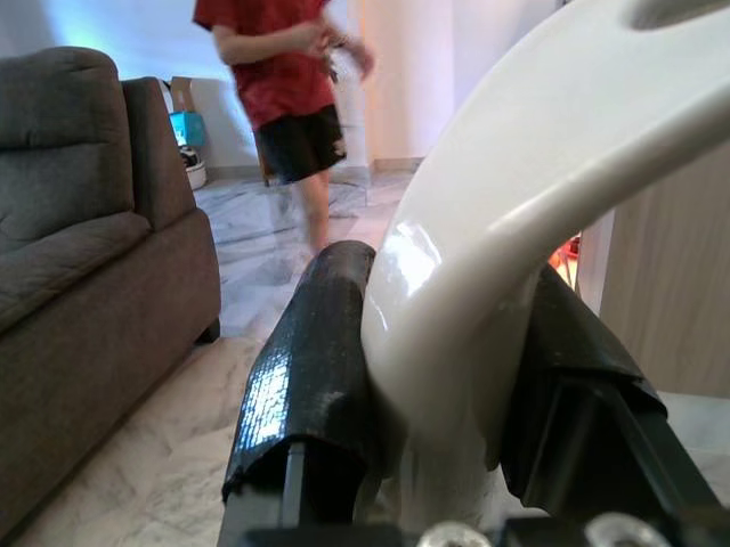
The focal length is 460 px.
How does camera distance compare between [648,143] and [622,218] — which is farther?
[622,218]

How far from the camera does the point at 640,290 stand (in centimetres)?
98.7

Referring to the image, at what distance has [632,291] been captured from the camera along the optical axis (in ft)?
3.263

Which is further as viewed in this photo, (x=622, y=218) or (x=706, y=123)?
(x=622, y=218)

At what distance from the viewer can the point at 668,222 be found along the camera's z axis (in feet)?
2.985

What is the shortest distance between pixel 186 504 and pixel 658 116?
1158 mm

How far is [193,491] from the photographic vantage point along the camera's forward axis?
102.0cm

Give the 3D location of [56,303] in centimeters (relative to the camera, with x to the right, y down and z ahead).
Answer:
(-60.5, 7.7, 91.2)

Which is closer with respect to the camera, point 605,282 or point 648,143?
point 648,143

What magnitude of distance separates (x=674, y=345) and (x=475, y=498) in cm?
116.9

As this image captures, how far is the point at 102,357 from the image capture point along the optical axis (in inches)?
40.04

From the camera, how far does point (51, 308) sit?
0.902 metres

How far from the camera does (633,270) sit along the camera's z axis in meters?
0.973

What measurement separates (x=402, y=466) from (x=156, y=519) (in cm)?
112.7

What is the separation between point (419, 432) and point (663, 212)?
1.027 metres

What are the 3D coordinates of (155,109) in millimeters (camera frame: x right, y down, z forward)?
(-533, -395, 1188)

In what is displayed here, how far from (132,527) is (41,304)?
492 mm

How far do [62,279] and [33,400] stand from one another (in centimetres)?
23.3

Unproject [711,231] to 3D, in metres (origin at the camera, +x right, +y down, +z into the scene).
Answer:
(0.667, -0.063, 0.895)

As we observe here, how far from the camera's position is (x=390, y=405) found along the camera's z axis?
0.196 ft

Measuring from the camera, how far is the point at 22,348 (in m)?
0.852
